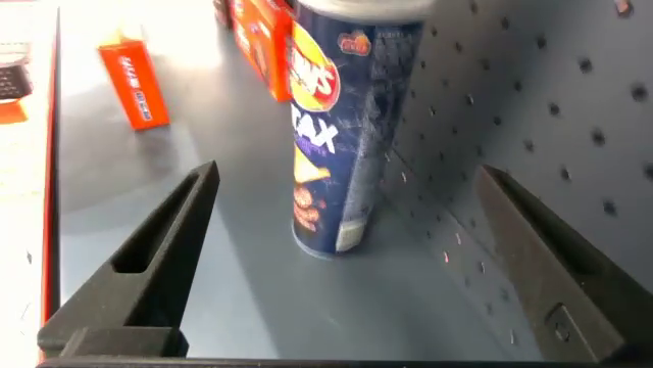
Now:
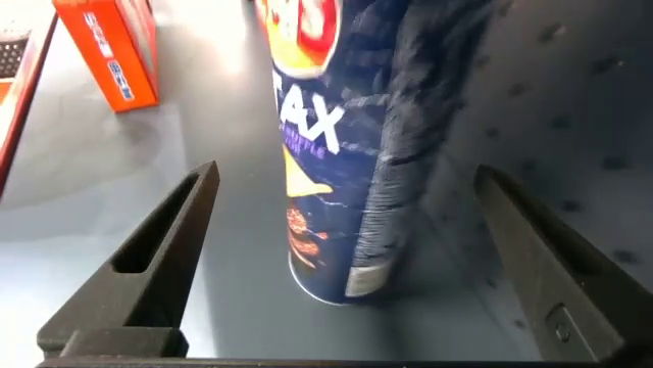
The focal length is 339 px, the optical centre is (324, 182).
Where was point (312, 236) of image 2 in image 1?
[315, 207]
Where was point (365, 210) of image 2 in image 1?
[349, 186]
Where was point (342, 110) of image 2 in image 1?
[336, 129]
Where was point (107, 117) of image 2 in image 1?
[129, 135]
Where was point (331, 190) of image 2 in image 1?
[329, 175]
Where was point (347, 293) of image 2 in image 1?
[337, 248]
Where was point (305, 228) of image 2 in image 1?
[310, 202]
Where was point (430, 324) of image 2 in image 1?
[392, 267]
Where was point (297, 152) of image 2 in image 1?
[309, 153]
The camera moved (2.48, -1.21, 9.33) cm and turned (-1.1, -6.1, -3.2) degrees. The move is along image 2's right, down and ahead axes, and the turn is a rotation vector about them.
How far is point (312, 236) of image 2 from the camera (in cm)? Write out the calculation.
Match in image 1: (315, 207)
Lens distortion: small
Corrected for the turn = (315, 207) rotated by (1.1, 6.1, 3.2) degrees = (350, 201)
Parallax in x = 350 − 312 = 38 px
Pixels from centre = 350 − 324 = 26 px
Depth = (focal length × move right − pixels from centre × move ahead) ÷ parallax = (339 × 2.48 − 26 × 9.33) ÷ 38 = (840.72 − 242.58) ÷ 38 = 598.14 ÷ 38 = 15.7 cm
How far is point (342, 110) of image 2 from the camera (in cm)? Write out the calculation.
Match in image 1: (336, 129)
Lens distortion: small
Corrected for the turn = (336, 129) rotated by (1.1, 6.1, 3.2) degrees = (376, 124)
Parallax in x = 376 − 342 = 34 px
Pixels from centre = 376 − 324 = 52 px
Depth = (focal length × move right − pixels from centre × move ahead) ÷ parallax = (339 × 2.48 − 52 × 9.33) ÷ 34 = (840.72 − 485.16) ÷ 34 = 355.56 ÷ 34 = 10.5 cm
